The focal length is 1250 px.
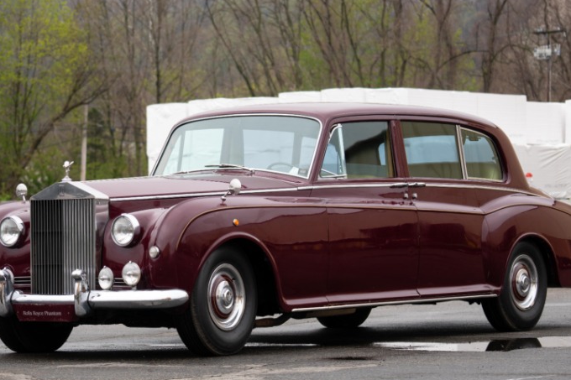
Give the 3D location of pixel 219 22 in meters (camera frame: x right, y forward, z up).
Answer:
(-3.46, 65.51, 8.82)

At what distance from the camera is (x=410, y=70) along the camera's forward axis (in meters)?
59.4

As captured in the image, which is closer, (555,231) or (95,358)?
(95,358)

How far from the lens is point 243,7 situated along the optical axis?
216 feet

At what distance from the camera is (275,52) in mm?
66589

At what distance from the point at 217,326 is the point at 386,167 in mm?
2385

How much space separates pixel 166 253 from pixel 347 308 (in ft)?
6.08

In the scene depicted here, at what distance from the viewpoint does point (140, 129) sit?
203 ft

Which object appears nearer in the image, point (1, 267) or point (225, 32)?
point (1, 267)

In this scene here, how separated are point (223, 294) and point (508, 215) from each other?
3458 millimetres

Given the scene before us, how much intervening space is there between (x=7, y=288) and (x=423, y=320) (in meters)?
5.23

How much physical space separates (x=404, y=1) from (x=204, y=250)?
50088mm

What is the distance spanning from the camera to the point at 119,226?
8.66 m

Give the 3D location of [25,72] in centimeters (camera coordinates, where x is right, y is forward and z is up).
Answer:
(-1243, 5947, 562)

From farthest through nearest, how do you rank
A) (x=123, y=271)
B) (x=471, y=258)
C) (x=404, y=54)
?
(x=404, y=54) → (x=471, y=258) → (x=123, y=271)

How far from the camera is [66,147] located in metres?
63.0

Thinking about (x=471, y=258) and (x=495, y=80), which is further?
(x=495, y=80)

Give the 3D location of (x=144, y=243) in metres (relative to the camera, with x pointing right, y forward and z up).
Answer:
(-0.97, 8.56, -0.37)

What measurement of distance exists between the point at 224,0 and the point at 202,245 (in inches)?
2222

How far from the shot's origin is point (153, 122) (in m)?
33.6

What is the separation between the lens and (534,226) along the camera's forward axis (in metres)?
11.4

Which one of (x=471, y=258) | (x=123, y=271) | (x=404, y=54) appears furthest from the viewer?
(x=404, y=54)

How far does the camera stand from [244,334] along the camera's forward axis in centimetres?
894
